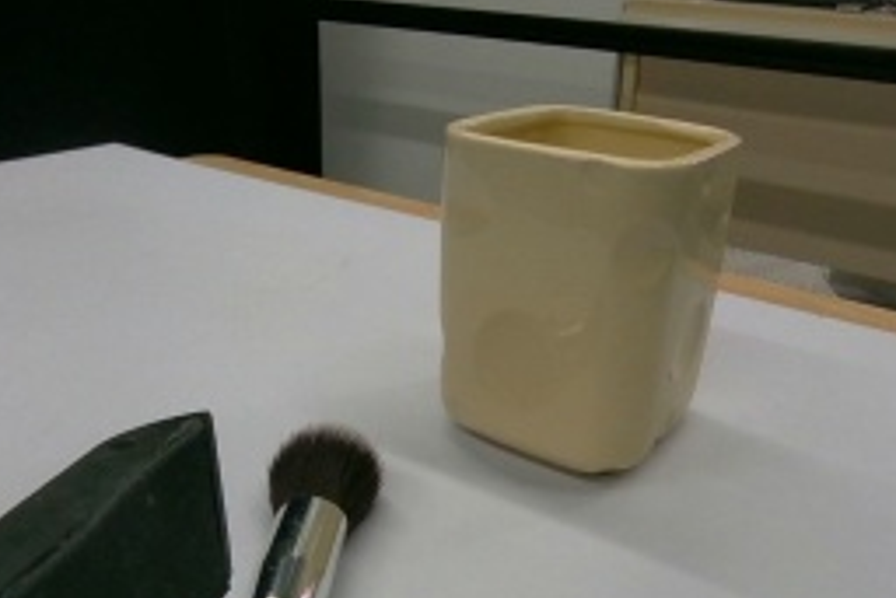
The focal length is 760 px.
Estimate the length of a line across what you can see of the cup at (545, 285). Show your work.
True span ≈ 9.3 cm
Opposite edges: (443, 275), (711, 302)
Span in pixels = √((711 − 443)² + (302 − 275)²) = 269 px
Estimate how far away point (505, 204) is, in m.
0.227
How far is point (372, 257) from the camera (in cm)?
45.2
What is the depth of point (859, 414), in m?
0.315
